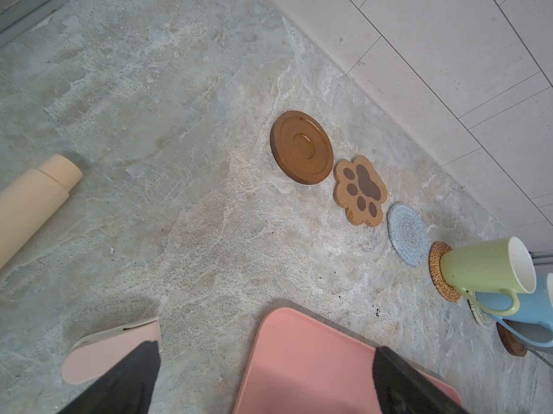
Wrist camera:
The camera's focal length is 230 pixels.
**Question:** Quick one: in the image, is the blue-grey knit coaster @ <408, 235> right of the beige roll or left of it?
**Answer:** right

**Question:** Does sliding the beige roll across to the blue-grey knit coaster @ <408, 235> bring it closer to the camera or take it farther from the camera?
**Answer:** farther

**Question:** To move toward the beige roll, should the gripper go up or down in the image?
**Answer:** up

